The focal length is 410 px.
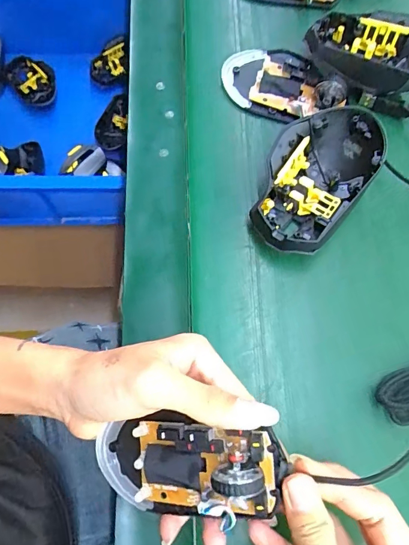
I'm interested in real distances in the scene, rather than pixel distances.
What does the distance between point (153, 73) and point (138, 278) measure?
0.632 feet

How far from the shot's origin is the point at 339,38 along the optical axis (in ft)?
1.200

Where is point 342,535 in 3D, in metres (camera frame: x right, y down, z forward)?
(0.078, 0.149, 0.235)

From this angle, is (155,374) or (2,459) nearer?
(155,374)

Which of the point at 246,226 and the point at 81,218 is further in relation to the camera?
the point at 81,218

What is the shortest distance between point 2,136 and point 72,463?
670 mm

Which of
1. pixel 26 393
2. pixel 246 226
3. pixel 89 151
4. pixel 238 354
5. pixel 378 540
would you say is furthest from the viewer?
pixel 89 151

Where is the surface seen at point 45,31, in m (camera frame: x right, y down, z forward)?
(-0.288, -0.437, 0.750)

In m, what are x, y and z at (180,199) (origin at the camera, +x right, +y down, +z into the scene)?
(-0.019, -0.060, 0.341)

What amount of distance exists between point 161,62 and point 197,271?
0.202m

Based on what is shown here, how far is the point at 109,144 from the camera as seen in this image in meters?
0.732

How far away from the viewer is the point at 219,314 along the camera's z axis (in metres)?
0.309

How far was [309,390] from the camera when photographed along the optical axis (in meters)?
0.292

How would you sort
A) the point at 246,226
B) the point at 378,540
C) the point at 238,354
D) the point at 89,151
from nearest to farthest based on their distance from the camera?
1. the point at 378,540
2. the point at 238,354
3. the point at 246,226
4. the point at 89,151

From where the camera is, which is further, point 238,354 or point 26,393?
point 238,354

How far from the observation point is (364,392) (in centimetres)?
28.8

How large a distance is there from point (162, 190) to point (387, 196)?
7.25 inches

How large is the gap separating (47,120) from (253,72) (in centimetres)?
54.7

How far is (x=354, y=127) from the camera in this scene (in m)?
0.315

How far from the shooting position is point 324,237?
292 millimetres

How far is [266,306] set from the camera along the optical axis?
312 millimetres

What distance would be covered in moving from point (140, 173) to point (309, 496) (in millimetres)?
256

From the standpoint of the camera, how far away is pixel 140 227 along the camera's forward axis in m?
0.328
